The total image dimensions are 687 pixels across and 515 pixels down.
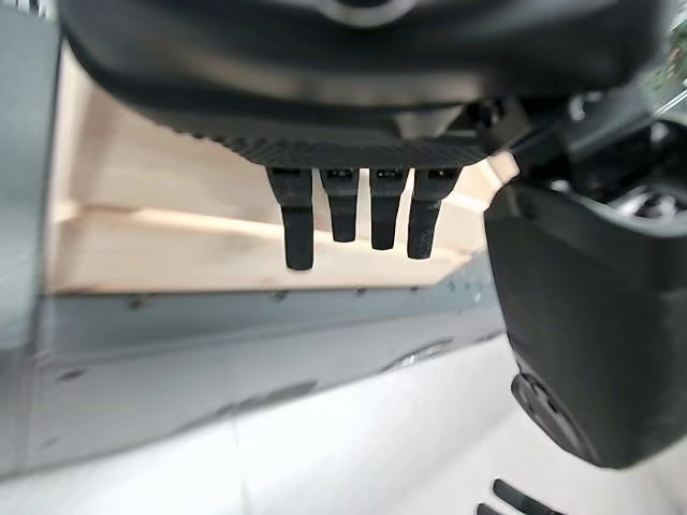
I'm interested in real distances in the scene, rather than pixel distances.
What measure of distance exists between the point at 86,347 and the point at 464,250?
0.340 meters

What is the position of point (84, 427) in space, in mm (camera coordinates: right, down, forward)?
(-267, 156, 310)

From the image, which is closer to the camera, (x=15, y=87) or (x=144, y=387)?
(x=15, y=87)

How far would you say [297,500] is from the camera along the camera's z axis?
1.834 feet

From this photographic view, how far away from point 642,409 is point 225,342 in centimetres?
25.7

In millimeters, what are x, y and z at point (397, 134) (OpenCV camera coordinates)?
(7, -26, 62)

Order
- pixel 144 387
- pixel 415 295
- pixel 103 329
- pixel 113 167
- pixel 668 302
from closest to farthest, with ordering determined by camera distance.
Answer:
pixel 668 302 < pixel 113 167 < pixel 103 329 < pixel 144 387 < pixel 415 295

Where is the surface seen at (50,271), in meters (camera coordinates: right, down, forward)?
(-0.167, 0.003, 0.174)

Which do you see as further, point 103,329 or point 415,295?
point 415,295

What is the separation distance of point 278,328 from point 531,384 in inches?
8.56

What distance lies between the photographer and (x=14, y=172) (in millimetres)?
174

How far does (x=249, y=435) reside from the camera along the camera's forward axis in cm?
56.5

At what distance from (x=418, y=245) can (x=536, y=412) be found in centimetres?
7.9

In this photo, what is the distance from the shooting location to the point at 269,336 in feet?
0.933

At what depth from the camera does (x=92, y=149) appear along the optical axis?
0.136 metres

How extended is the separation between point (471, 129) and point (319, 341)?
1.020 feet

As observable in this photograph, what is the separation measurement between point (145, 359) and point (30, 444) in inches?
7.81

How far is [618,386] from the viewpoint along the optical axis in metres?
0.070

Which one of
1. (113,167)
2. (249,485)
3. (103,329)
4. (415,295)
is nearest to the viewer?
(113,167)

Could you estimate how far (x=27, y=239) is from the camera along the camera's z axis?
16.5 cm

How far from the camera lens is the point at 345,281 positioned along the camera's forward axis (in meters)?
0.318

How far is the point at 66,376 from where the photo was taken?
213mm

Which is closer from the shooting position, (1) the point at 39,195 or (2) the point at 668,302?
(2) the point at 668,302
